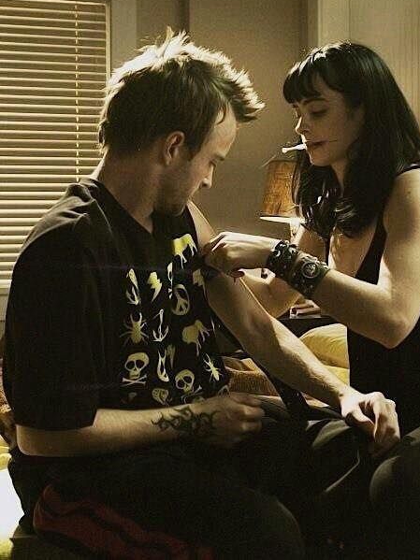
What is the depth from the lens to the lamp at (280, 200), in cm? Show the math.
Edge pixels: (282, 153), (292, 238)
True span across the view ≈ 37.9 cm
Span in the image = √((292 − 282)² + (238 − 153)²) = 86 px
Focal length ≈ 830 px
Distance = focal length × true span / span in the image = 830 × 37.9 / 86 = 365.8 cm
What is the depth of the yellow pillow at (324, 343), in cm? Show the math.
Edge pixels: (300, 339), (347, 339)
True span across the view ≈ 15.6 cm
Span in the image = 347 − 300 = 47 px
Distance = focal length × true span / span in the image = 830 × 15.6 / 47 = 275.5 cm
